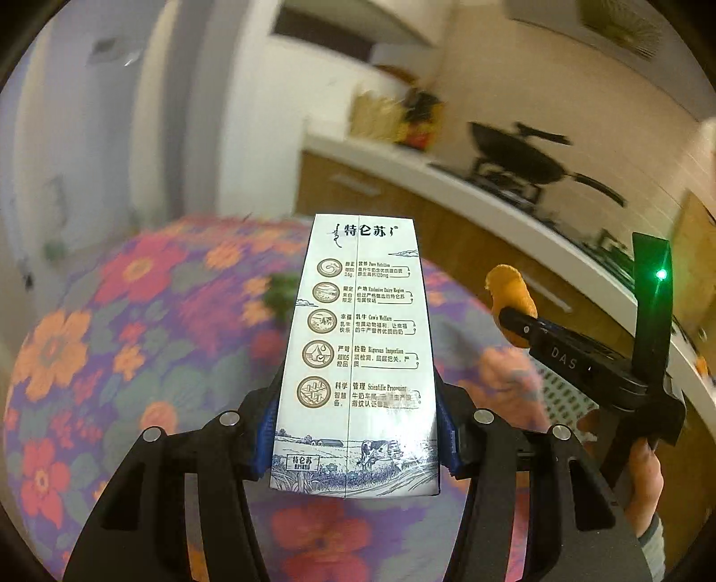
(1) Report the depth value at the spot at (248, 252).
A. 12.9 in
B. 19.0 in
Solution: A. 12.9 in
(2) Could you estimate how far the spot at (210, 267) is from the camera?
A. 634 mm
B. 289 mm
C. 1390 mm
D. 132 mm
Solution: B. 289 mm
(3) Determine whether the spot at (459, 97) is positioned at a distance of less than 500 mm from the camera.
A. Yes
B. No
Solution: B. No
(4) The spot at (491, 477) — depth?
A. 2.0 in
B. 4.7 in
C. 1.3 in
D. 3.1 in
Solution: A. 2.0 in
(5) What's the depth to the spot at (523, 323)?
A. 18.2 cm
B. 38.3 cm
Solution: A. 18.2 cm
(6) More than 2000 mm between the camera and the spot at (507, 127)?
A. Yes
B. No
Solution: B. No
